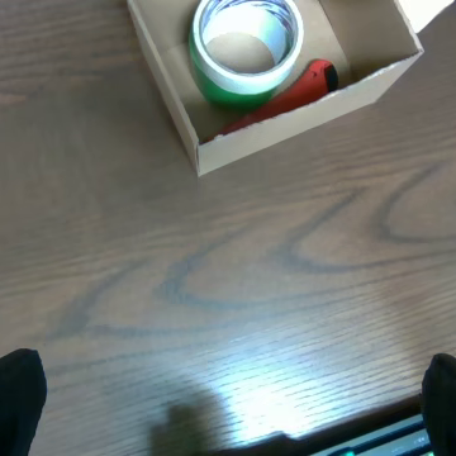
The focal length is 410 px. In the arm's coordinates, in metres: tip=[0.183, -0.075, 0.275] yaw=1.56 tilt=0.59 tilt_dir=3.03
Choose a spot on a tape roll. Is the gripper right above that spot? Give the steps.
Tape roll: at (266, 19)
Going straight down, the gripper lands at: (208, 306)
Error right in the image ~ 0.046 m
Error up in the image ~ 0.256 m
Image right, in the arm's axes = (cos(yaw), sin(yaw)) = (cos(1.56), sin(1.56)) = (0.011, 1.000)
Image up, in the arm's axes = (-sin(yaw), cos(yaw)) = (-1.000, 0.011)
Move = error right * image right + error up * image up = 0.046 * (0.011, 1.000) + 0.256 * (-1.000, 0.011) = (-0.255, 0.049) m
Target = tip + move = (0.183, -0.075) + (-0.255, 0.049) = (-0.072, -0.026) m
Distance to move = sqrt((-0.255)**2 + 0.049**2) = 0.260 m
Lined up (within 0.02 m)? 0.260 >= 0.02, so no
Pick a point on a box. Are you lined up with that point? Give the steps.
Box: at (359, 32)
Going straight down, the gripper lands at: (208, 306)
Error right in the image ~ 0.134 m
Error up in the image ~ 0.252 m
Image right, in the arm's axes = (cos(yaw), sin(yaw)) = (cos(1.56), sin(1.56)) = (0.011, 1.000)
Image up, in the arm's axes = (-sin(yaw), cos(yaw)) = (-1.000, 0.011)
Move = error right * image right + error up * image up = 0.134 * (0.011, 1.000) + 0.252 * (-1.000, 0.011) = (-0.251, 0.137) m
Target = tip + move = (0.183, -0.075) + (-0.251, 0.137) = (-0.068, 0.062) m
Distance to move = sqrt((-0.251)**2 + 0.137**2) = 0.286 m
Lined up (within 0.02 m)? 0.286 >= 0.02, so no
